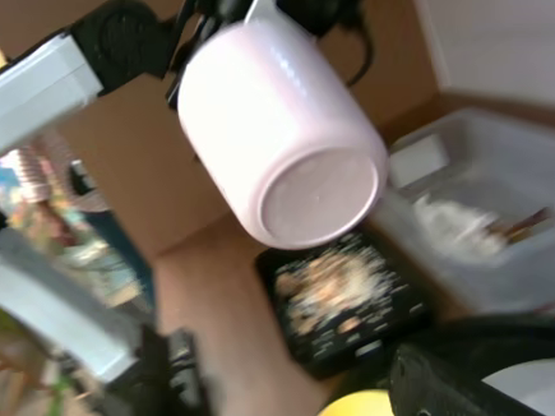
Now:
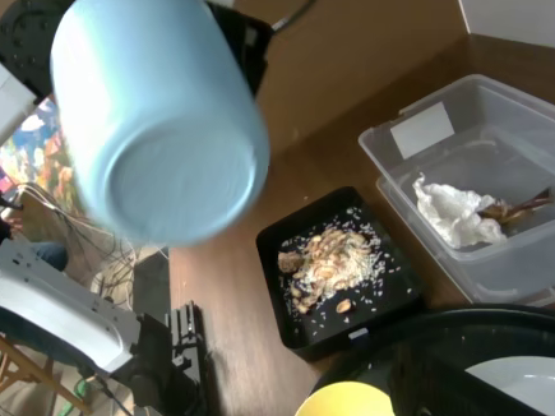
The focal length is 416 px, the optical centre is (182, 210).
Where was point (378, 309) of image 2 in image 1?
[385, 325]
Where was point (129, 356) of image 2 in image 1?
[131, 361]
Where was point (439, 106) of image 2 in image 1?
[434, 137]
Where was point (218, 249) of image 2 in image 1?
[210, 279]
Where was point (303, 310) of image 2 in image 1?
[305, 330]
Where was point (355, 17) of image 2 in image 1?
[345, 63]
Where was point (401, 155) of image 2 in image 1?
[398, 183]
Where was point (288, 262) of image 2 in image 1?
[287, 286]
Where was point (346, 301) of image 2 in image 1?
[351, 320]
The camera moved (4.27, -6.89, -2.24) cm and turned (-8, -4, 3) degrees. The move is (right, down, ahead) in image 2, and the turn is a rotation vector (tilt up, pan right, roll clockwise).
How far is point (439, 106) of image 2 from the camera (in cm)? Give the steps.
In image 1: (434, 137)
Lens distortion: small
Without the rotation = (434, 137) rotated by (8, 4, -3) degrees = (480, 55)
Shift in y = 55 - 106 = -51 px
Pixels from centre = 55 - 210 = -155 px
Depth = (focal length * move down - pixels from centre * move ahead) / shift = (416 * (-6.89) - (-155) * (-2.24)) / (-51) = (-2866.24 - 347.2) / (-51) = -3213.44 / (-51) = 63.0 cm
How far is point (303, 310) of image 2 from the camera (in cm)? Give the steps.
In image 1: (305, 330)
Lens distortion: small
Without the rotation = (305, 330) rotated by (8, 4, -3) degrees = (338, 264)
Shift in y = 264 - 310 = -46 px
Pixels from centre = 264 - 210 = 54 px
Depth = (focal length * move down - pixels from centre * move ahead) / shift = (416 * (-6.89) - 54 * (-2.24)) / (-46) = (-2866.24 - (-120.96)) / (-46) = -2745.28 / (-46) = 59.7 cm
